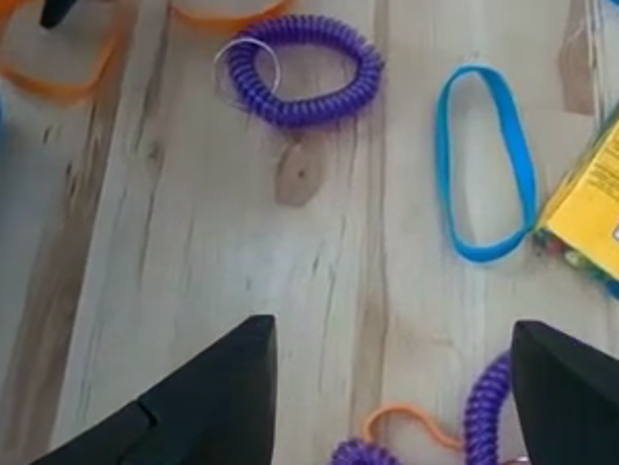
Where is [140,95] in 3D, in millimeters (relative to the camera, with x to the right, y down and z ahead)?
(-59, -48, 238)

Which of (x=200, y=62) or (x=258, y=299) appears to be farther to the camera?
(x=200, y=62)

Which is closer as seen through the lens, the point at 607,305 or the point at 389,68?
the point at 607,305

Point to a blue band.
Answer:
(488,159)

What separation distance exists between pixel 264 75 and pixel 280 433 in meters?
0.12

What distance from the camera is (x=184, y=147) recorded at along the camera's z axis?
0.764 feet

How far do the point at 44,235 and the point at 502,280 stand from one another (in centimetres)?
15.3

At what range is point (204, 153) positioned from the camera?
0.23m

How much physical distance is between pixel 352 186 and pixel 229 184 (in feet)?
0.14

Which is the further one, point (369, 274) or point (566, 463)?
point (369, 274)

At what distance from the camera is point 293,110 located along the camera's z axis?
9.10 inches

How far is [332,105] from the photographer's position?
0.765 ft

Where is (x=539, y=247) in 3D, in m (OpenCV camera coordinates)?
(0.081, 0.005, 0.232)

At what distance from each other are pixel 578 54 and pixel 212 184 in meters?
0.15

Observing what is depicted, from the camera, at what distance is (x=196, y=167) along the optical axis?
0.756ft

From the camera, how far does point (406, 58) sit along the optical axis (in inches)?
9.98

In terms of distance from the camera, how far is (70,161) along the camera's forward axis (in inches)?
8.94

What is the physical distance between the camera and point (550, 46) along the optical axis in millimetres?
262
